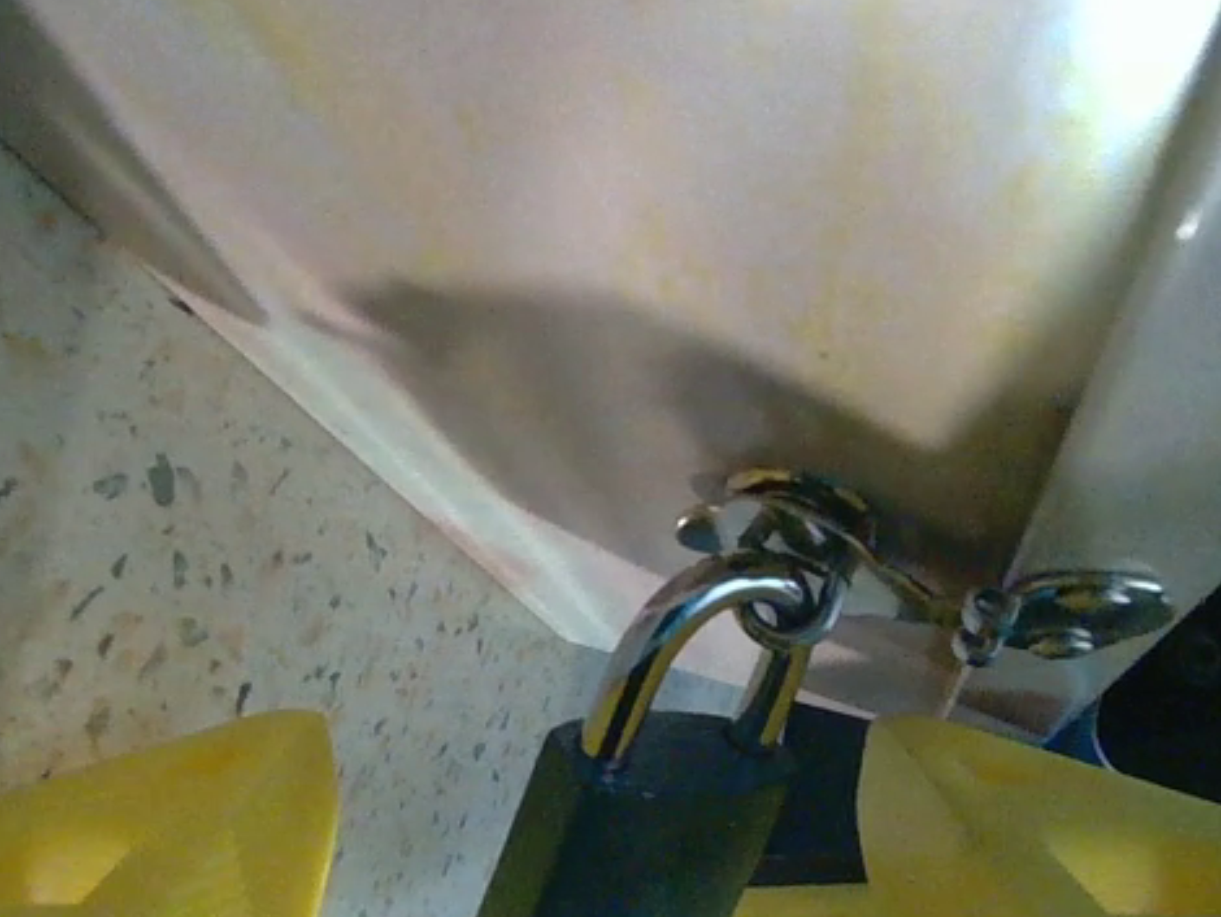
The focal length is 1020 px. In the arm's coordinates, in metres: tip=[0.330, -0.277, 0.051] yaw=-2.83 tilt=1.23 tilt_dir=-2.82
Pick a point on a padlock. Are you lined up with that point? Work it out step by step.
Padlock: at (648, 809)
Where the gripper would land, going straight down: (595, 764)
Offset right in the image ≈ -0.004 m
Offset up in the image ≈ 0.002 m
Image right, in the arm's axes = (cos(yaw), sin(yaw)) = (cos(-2.83), sin(-2.83)) = (-0.952, -0.307)
Image up, in the arm's axes = (-sin(yaw), cos(yaw)) = (0.307, -0.952)
Move = offset right × image right + offset up × image up = -0.004 × (-0.952, -0.307) + 0.002 × (0.307, -0.952) = (0.004, -0.001) m
New position = tip + move = (0.330, -0.277) + (0.004, -0.001) = (0.334, -0.278) m
Distance to move = √(0.004² + (-0.001)²) = 0.004 m
Lined up (within 0.02 m)? 0.004 < 0.02, so yes
